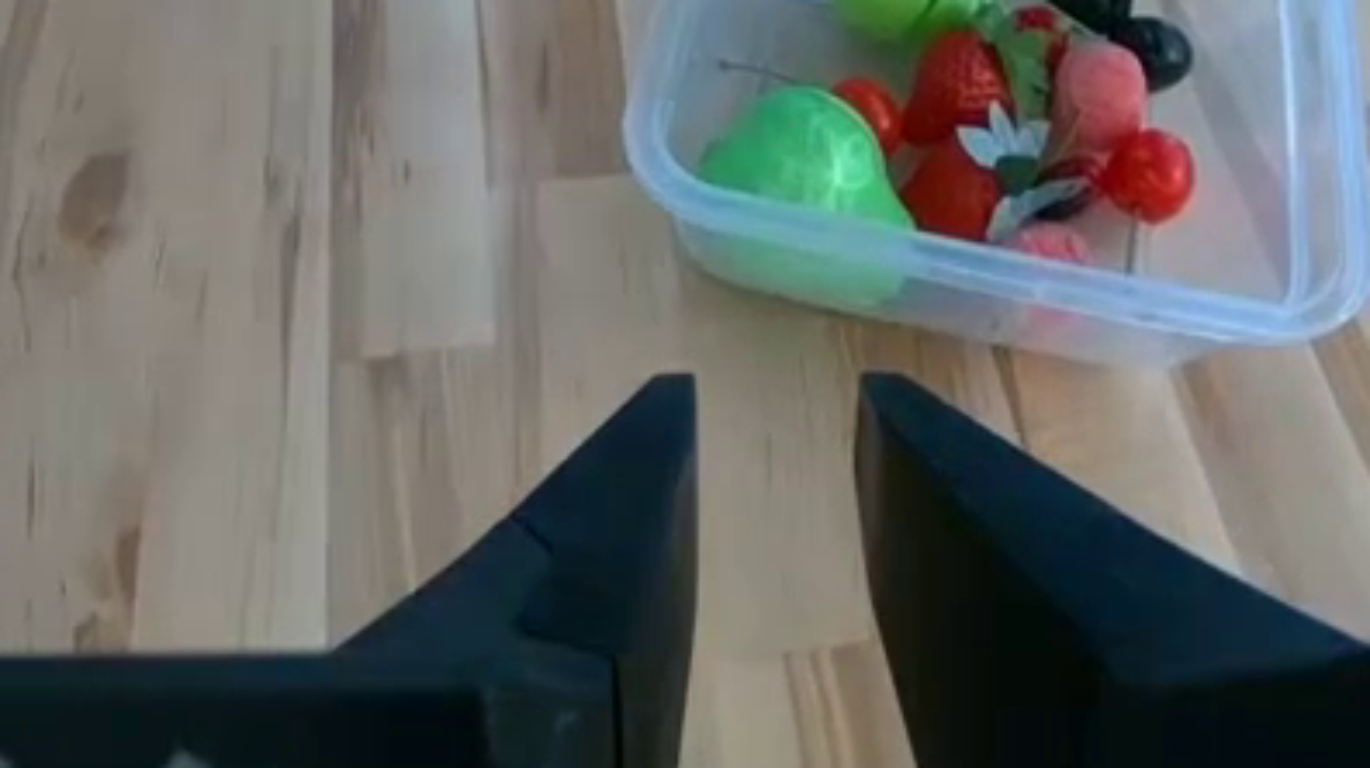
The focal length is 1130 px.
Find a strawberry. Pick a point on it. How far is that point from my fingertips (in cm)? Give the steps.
Where the fingertips would meet: pixel (787, 424), depth ~ 10.9 cm
Strawberry: pixel (960, 84), depth ~ 31.1 cm
Forward = object depth - fingertip depth = 31.1 - 10.9 = 20.2 cm
Right of the fingertips ~ 6.7 cm
Down from the fingertips ~ -5.9 cm
Distance = sqrt(forward**2 + right**2 + down**2) = sqrt(20.2**2 + 6.7**2 + (-5.9)**2) = 22.1 cm
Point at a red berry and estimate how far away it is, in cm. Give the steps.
Position in the image: (1143, 178)
Opposite edges: (1111, 155), (1192, 195)
Size in pixels = sqrt((1192 - 1111)**2 + (195 - 155)**2) = 90 px
Physical size ~ 2.4 cm
Distance from the camera = focal length * physical size / size in pixels = 1130 * 2.4 / 90 = 30.1 cm
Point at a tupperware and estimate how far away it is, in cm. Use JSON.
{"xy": [1160, 288], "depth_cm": 25.0}
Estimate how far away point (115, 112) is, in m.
0.317
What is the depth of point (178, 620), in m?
0.254
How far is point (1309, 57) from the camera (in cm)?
30.7
